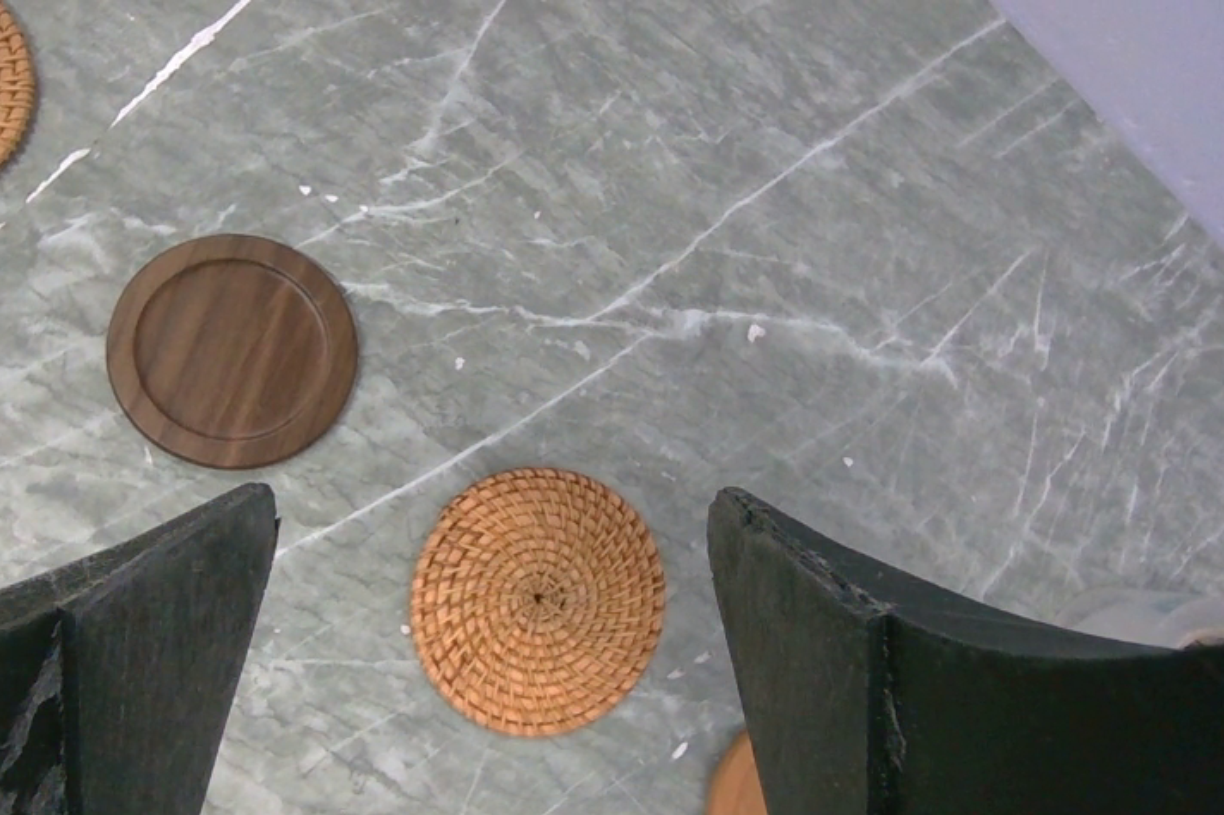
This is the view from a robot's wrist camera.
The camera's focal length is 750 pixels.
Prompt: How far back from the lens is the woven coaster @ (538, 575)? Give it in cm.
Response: 30.3

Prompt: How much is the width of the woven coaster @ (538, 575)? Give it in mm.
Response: 106

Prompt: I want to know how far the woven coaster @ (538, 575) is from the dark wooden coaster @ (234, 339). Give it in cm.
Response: 15.0

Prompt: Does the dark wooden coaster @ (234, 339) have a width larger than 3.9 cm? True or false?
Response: true

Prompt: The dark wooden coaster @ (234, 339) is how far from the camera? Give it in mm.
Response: 282

